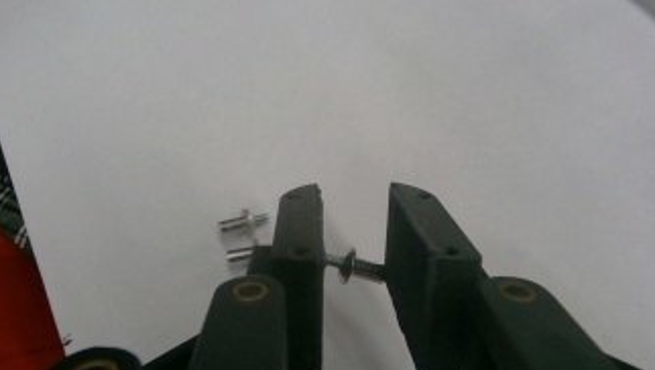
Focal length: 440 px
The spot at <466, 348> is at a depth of seven centimetres.
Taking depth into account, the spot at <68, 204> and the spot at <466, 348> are fifteen centimetres apart.
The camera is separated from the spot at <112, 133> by seventeen centimetres.
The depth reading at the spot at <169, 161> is sixteen centimetres.
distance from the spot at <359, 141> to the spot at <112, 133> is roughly ten centimetres
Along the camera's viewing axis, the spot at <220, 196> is sixteen centimetres out.
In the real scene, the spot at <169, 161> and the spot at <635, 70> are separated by seventeen centimetres, point to point.
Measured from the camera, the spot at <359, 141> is sixteen centimetres away.
